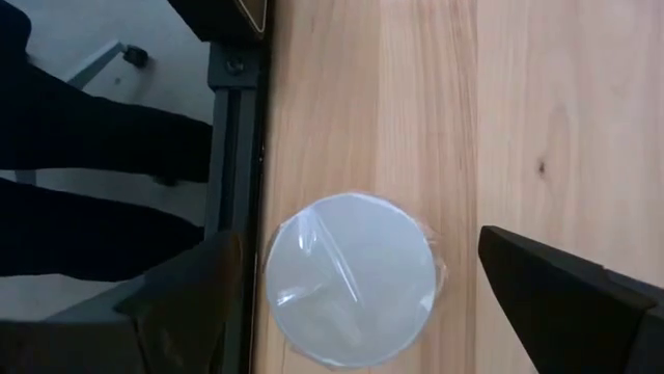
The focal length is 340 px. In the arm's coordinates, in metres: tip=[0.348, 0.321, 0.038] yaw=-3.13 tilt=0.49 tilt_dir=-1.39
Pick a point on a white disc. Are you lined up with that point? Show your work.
White disc: pixel (351, 279)
Spot straight below the gripper: (363, 245)
Error right in the image ≈ -0.003 m
Error up in the image ≈ -0.007 m
Image right, in the arm's axes = (cos(yaw), sin(yaw)) = (cos(-3.13), sin(-3.13)) = (-1.000, -0.012)
Image up, in the arm's axes = (-sin(yaw), cos(yaw)) = (0.012, -1.000)
Move = error right × image right + error up × image up = -0.003 × (-1.000, -0.012) + (-0.007) × (0.012, -1.000) = (0.003, 0.007) m
Goal = tip + move = (0.348, 0.321) + (0.003, 0.007) = (0.351, 0.328) m
Distance to move = √(0.003² + 0.007²) = 0.008 m
Lined up (within 0.02 m)? 0.008 < 0.02, so yes
